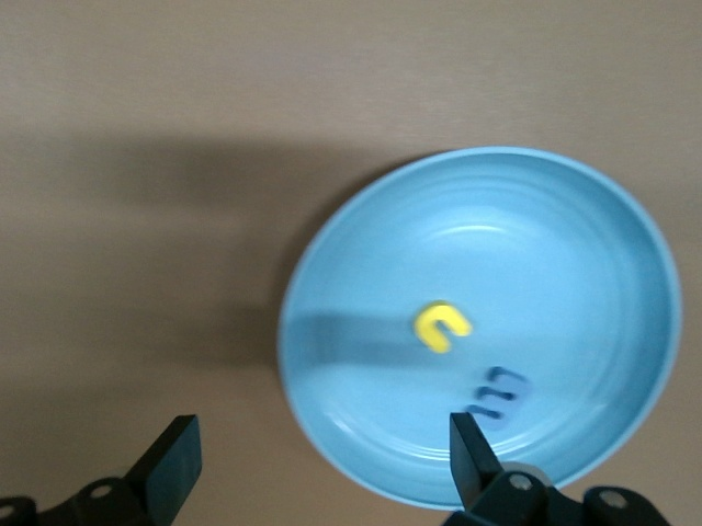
Under 0.09 m from the camera, the surface at column 649, row 359?
=> Nope.
What is the distance between the camera and the yellow letter located at column 430, row 329? Round it.
=> About 0.22 m.
How far away from the viewer does the small blue letter located at column 501, row 393 sit? Round it.
=> About 0.24 m.
Estimate how far the yellow letter located at column 430, row 329 lies from the small blue letter located at column 501, row 393 in the physical scene. Round it.
=> About 0.06 m.
Determine whether the surface at column 324, row 163 is positioned at a distance of less than 0.09 m from the camera.
=> Nope.
